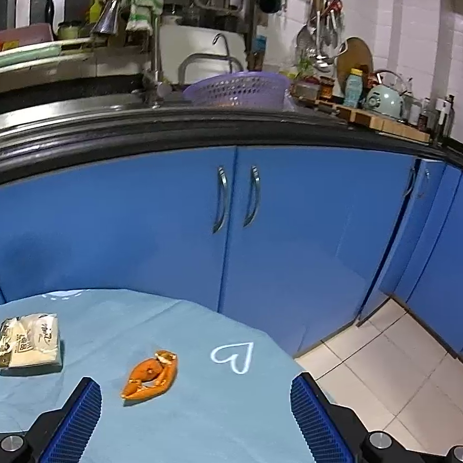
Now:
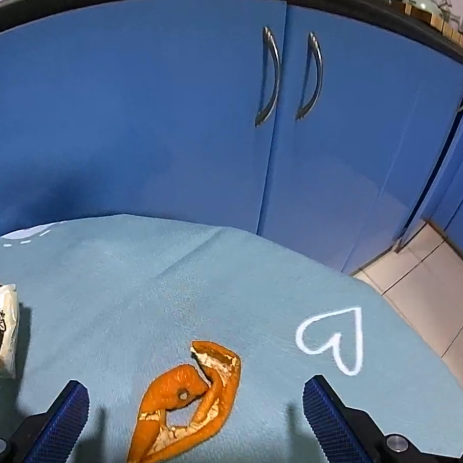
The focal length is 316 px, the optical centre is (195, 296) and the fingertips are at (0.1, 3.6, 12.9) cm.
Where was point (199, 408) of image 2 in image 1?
[157, 379]
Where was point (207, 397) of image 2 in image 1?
[161, 374]
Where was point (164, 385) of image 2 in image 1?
[141, 367]
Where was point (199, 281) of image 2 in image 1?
[163, 326]
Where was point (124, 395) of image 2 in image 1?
[118, 376]
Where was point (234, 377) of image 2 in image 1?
[173, 364]
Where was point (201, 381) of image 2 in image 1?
[159, 367]
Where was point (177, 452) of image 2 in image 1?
[145, 396]
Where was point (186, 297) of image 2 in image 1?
[154, 333]
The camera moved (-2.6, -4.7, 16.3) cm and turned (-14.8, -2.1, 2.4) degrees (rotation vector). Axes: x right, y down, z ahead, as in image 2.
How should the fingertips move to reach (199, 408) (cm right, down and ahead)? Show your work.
Match in image 1: (157, 379)
Lens distortion: small
Corrected for the turn = (157, 379) rotated by (14.8, 2.1, -2.4) degrees = (172, 297)
Parallax in y = 297 − 408 = -111 px
Pixels from centre = 297 − 296 = 1 px
Depth = (focal length × move down − pixels from centre × move ahead) ÷ parallax = (316 × (-4.7) − 1 × 16.3) ÷ (-111) = (-1485.2 − 16.3) ÷ (-111) = -1501.5 ÷ (-111) = 13.5 cm
Right of the camera ≈ 0.2 cm
Down from the camera ≈ 5.0 cm
From the fingertips = (right, down, depth) − fingertips = (0.2, 5.0, 13.5) − (0.1, 3.6, 12.9) = (0.1, 1.4, 0.6) cm
Would the fingertips close on that exact spot? maybe
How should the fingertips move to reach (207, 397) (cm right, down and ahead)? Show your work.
Match in image 1: (161, 374)
Lens distortion: small
Corrected for the turn = (161, 374) rotated by (14.8, 2.1, -2.4) degrees = (175, 292)
Parallax in y = 292 − 397 = -105 px
Pixels from centre = 292 − 296 = -4 px
Depth = (focal length × move down − pixels from centre × move ahead) ÷ parallax = (316 × (-4.7) − (-4) × 16.3) ÷ (-105) = (-1485.2 − (-65.2)) ÷ (-105) = -1420 ÷ (-105) = 13.5 cm
Right of the camera ≈ 0.5 cm
Down from the camera ≈ 4.5 cm
From the fingertips = (right, down, depth) − fingertips = (0.5, 4.5, 13.5) − (0.1, 3.6, 12.9) = (0.4, 0.9, 0.6) cm
Would the fingertips close on that exact spot? yes
